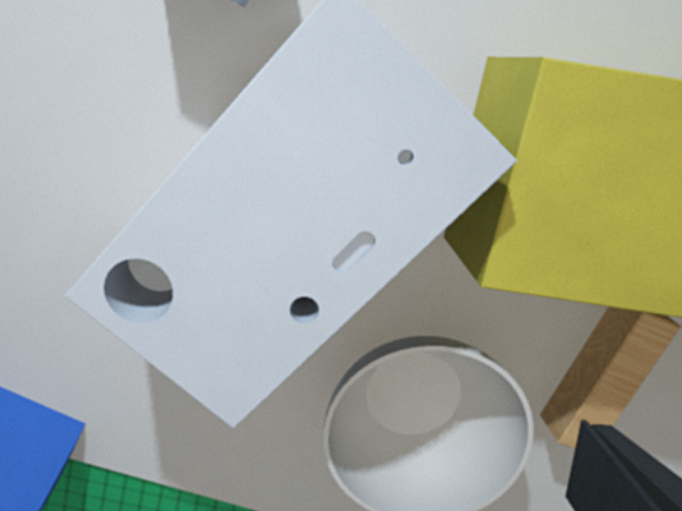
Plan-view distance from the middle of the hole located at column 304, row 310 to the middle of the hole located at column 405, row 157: 0.06 m
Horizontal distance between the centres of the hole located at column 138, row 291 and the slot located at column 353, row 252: 0.07 m
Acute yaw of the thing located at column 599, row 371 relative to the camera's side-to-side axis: 66°
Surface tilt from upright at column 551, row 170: 90°
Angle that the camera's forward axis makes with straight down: 19°
